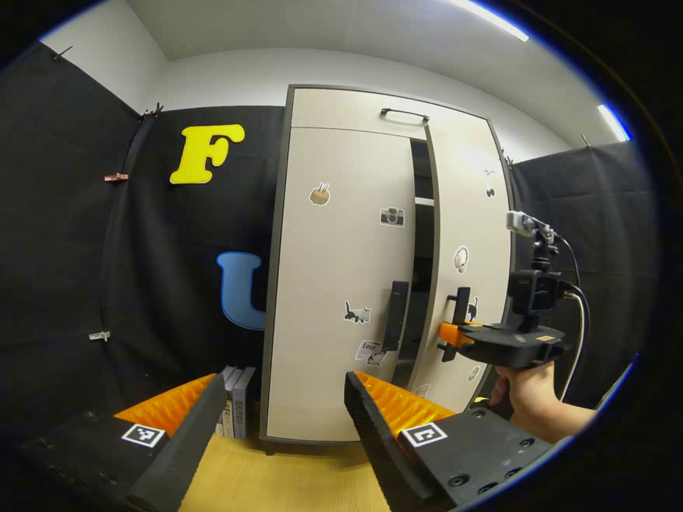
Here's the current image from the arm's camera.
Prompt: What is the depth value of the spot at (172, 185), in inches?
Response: 29.4 in

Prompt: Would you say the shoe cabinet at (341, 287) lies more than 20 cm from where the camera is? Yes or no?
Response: yes

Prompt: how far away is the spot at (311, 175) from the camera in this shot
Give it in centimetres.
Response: 45.8 cm

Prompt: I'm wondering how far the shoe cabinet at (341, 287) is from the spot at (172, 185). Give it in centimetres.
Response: 79.0 cm

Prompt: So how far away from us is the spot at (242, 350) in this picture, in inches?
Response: 32.2 in

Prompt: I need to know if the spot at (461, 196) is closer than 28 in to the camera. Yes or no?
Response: yes

